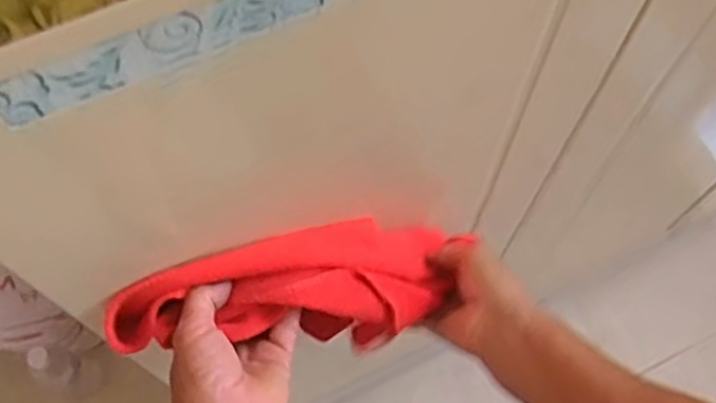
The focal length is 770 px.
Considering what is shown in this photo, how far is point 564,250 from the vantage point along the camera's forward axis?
1424 mm

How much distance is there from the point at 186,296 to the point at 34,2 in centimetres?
26.5

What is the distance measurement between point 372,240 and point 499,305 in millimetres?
101

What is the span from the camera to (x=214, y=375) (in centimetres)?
43.8

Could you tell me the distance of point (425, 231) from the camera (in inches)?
25.88

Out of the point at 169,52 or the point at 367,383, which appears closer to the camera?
the point at 169,52

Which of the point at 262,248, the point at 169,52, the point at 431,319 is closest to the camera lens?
the point at 169,52

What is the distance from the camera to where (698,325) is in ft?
4.644

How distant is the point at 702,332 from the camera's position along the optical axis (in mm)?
1411

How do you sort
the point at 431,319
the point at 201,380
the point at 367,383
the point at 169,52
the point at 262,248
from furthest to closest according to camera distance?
the point at 367,383 → the point at 431,319 → the point at 262,248 → the point at 201,380 → the point at 169,52

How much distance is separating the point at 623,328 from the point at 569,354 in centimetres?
103.4

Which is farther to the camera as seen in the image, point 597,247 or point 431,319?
point 597,247

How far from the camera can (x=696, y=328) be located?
141.5 centimetres

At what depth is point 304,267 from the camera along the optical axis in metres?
0.505

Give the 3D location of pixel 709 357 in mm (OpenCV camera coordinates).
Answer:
(642, 286, 1404)

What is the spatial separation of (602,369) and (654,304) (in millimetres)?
1054

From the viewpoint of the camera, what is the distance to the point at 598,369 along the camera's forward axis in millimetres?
457

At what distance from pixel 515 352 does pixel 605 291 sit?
39.85 inches

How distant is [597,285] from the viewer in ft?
4.728

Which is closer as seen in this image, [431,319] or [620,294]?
[431,319]

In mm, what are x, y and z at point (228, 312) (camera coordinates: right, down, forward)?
(-84, 71, 495)

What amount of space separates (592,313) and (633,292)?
85mm

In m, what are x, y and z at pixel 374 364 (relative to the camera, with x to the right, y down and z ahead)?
(0.030, 0.292, 1.380)
